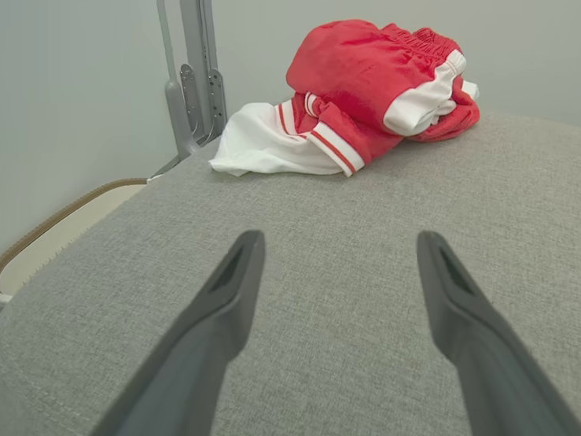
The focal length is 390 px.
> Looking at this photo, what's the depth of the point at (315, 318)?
Estimated at 0.200 meters.
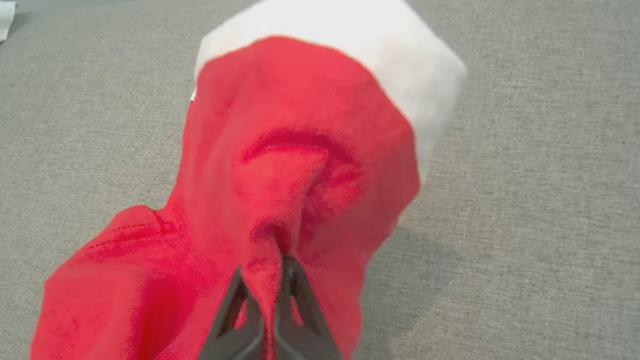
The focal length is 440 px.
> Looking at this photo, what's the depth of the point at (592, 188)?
Estimated at 0.214 meters.
